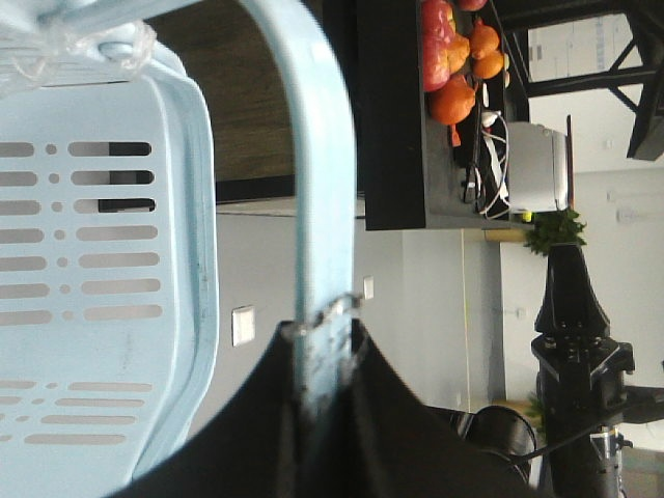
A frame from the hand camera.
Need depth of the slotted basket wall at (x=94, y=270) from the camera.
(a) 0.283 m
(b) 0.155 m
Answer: a
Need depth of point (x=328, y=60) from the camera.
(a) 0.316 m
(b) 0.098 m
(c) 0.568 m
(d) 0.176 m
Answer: b
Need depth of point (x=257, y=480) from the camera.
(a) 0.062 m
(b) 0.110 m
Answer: a
